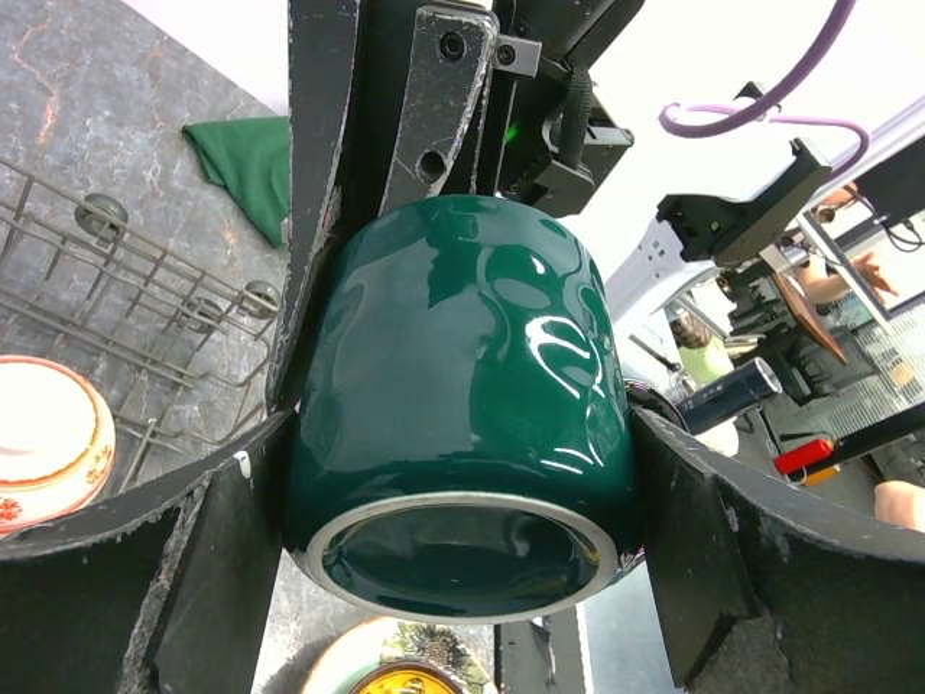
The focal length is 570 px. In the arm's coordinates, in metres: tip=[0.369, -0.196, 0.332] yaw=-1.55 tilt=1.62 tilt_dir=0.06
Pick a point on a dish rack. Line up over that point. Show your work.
Dish rack: at (101, 300)
Where the gripper would land: (464, 419)
Offset right in the picture ≈ -0.120 m
Offset up in the picture ≈ 0.244 m
Picture right, in the arm's axes = (cos(yaw), sin(yaw)) = (cos(-1.55), sin(-1.55)) = (0.021, -1.000)
Picture up, in the arm's axes = (-sin(yaw), cos(yaw)) = (1.000, 0.021)
Move = offset right · picture right + offset up · picture up = -0.120 · (0.021, -1.000) + 0.244 · (1.000, 0.021) = (0.241, 0.125) m
New position = tip + move = (0.369, -0.196) + (0.241, 0.125) = (0.610, -0.071) m
Length of the move = √(0.241² + 0.125²) = 0.271 m
Lined up before moving (within 0.02 m)? 0.271 ≥ 0.02, so no
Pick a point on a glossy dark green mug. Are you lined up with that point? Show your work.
Glossy dark green mug: at (464, 485)
Where the gripper would land: (464, 419)
Offset right in the picture ≈ -0.017 m
Offset up in the picture ≈ -0.036 m
Picture right, in the arm's axes = (cos(yaw), sin(yaw)) = (cos(-1.55), sin(-1.55)) = (0.021, -1.000)
Picture up, in the arm's axes = (-sin(yaw), cos(yaw)) = (1.000, 0.021)
Move = offset right · picture right + offset up · picture up = -0.017 · (0.021, -1.000) + (-0.036) · (1.000, 0.021) = (-0.036, 0.016) m
New position = tip + move = (0.369, -0.196) + (-0.036, 0.016) = (0.333, -0.180) m
Length of the move = √((-0.036)² + 0.016²) = 0.039 m
Lined up (within 0.02 m)? 0.039 ≥ 0.02, so no
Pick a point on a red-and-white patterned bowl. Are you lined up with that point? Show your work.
Red-and-white patterned bowl: at (55, 420)
Where the gripper would land: (464, 419)
Offset right in the picture ≈ -0.100 m
Offset up in the picture ≈ 0.101 m
Picture right, in the arm's axes = (cos(yaw), sin(yaw)) = (cos(-1.55), sin(-1.55)) = (0.021, -1.000)
Picture up, in the arm's axes = (-sin(yaw), cos(yaw)) = (1.000, 0.021)
Move = offset right · picture right + offset up · picture up = -0.100 · (0.021, -1.000) + 0.101 · (1.000, 0.021) = (0.099, 0.102) m
New position = tip + move = (0.369, -0.196) + (0.099, 0.102) = (0.468, -0.094) m
Length of the move = √(0.099² + 0.102²) = 0.142 m
Lined up (within 0.02 m)? 0.142 ≥ 0.02, so no
